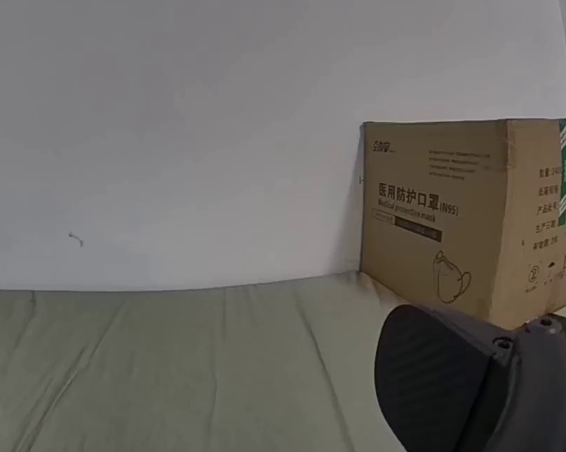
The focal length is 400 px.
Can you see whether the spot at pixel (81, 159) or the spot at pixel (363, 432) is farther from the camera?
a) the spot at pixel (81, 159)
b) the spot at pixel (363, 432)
a)
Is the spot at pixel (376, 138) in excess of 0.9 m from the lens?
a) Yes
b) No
a)
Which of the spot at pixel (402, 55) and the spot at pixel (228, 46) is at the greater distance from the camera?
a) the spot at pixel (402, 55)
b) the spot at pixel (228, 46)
a)
